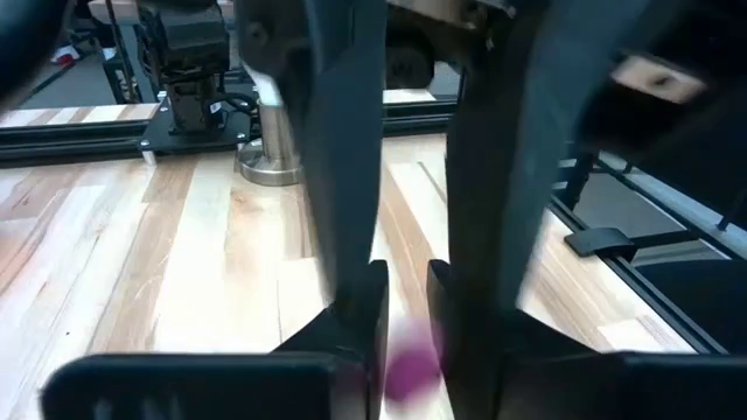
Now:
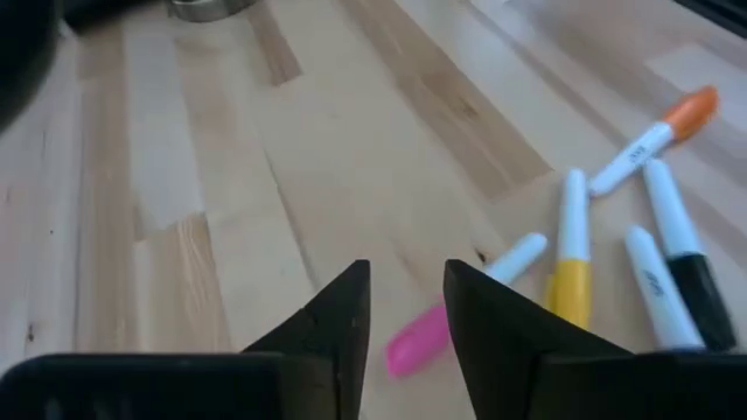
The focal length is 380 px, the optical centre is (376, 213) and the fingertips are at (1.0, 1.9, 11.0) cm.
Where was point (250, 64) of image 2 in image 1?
[285, 231]
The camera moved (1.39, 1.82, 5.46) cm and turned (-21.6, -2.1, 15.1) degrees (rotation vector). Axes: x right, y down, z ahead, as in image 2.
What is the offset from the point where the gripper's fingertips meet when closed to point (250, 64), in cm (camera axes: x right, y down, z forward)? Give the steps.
Match in image 1: (285, 231)
Lens distortion: small
Without the rotation = (285, 231) rotated by (21.6, 2.1, -15.1) degrees = (285, 108)
Disparity in y = 108 - 64 = 44 px
Pixels from centre = 108 - 213 = -105 px
Depth = (focal length * move down - pixels from centre * move ahead) / disparity = (380 * 1.82 - (-105) * 5.46) / 44 = (691.6 - (-573.3)) / 44 = 1264.9 / 44 = 28.7 cm
Right of the camera = (x - centre x) * depth / focal length = (250 - 376) * 28.7 / 380 = -9.5 cm
Down from the camera = (y - centre y) * depth / focal length = (64 - 213) * 28.7 / 380 = -11.3 cm
Offset = (right, down, depth) - fingertips = (-9.5, -11.3, 28.7) - (1.0, 1.9, 11.0) = (-10.5, -13.2, 17.7) cm
Is that point where the fingertips would close? no
